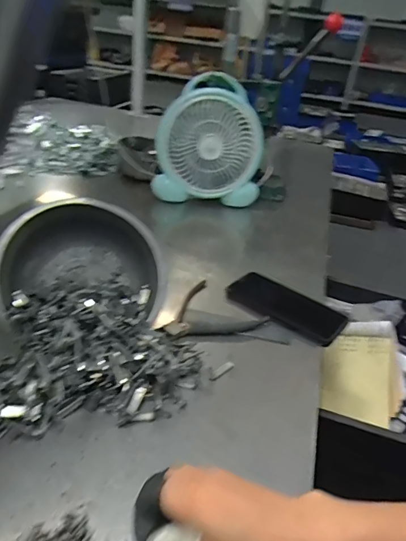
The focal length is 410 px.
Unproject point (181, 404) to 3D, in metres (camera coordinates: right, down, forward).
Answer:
(-0.022, 0.136, 0.416)

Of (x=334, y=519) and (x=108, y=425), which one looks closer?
(x=334, y=519)

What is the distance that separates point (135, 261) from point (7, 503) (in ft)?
0.915

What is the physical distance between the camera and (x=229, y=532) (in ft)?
0.834

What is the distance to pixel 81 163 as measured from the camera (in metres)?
1.009

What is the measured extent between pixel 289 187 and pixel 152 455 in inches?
34.57

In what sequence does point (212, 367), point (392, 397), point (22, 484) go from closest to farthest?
1. point (22, 484)
2. point (212, 367)
3. point (392, 397)

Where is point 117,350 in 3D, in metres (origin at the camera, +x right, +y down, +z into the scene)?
(-0.089, 0.083, 0.425)

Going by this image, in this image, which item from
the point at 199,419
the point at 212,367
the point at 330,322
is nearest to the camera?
the point at 199,419

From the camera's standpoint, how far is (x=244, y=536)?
25.3 cm

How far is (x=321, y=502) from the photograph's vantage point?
0.916 ft

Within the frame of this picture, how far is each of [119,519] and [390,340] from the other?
51.4 centimetres

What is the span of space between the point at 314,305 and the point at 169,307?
21.1 centimetres

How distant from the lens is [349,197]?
2.695 meters

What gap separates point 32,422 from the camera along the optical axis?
36.8cm

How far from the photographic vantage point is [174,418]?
0.402 metres

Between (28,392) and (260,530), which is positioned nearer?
(260,530)

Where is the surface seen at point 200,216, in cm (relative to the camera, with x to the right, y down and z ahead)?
(-0.6, -11.8, 89.8)

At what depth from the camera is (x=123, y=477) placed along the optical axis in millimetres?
347

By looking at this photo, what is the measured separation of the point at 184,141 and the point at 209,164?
0.070 meters

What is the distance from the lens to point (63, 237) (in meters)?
0.495

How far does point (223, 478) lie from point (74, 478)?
0.442ft

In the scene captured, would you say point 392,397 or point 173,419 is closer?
point 173,419
